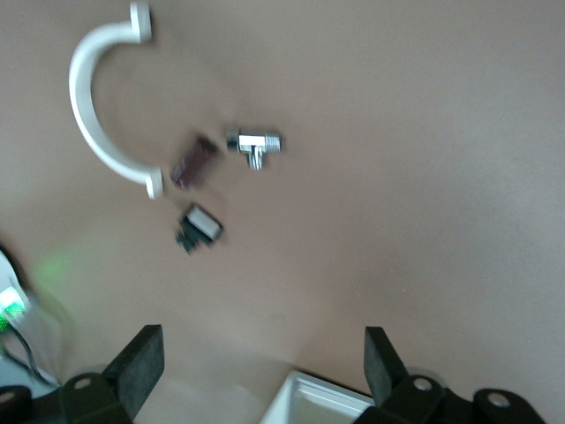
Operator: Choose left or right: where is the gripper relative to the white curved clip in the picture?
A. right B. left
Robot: A
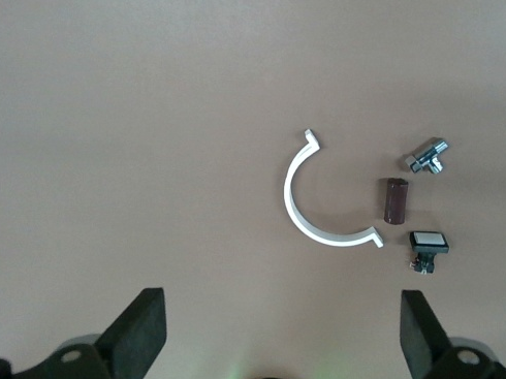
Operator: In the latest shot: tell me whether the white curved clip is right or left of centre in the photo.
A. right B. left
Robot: A
